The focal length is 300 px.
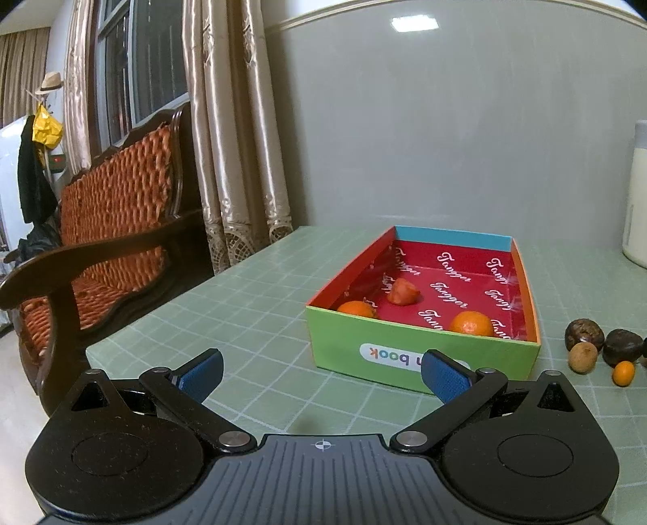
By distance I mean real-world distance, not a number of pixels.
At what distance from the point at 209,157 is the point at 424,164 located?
469mm

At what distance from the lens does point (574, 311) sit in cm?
25.1

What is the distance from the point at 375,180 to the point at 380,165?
35 millimetres

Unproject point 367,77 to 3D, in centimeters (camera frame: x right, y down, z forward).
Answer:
(9.6, -42.8, 53.5)

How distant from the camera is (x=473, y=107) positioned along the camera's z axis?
46.1 centimetres

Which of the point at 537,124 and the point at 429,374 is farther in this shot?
the point at 537,124

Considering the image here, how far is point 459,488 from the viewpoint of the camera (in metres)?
0.042

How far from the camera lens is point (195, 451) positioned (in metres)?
0.053

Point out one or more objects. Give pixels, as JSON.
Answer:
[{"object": "colourful open box", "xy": [421, 360]}]

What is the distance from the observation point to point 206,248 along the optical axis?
761 millimetres

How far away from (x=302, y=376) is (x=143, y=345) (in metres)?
0.186

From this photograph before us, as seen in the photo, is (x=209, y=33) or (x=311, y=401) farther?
(x=209, y=33)

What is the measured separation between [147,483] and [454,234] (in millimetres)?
391

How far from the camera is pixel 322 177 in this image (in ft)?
2.250

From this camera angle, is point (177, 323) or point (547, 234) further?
point (547, 234)

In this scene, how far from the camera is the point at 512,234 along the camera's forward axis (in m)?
0.517

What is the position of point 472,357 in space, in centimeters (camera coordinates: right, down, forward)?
(9.2, 4.9, 16.6)

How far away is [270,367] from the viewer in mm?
242
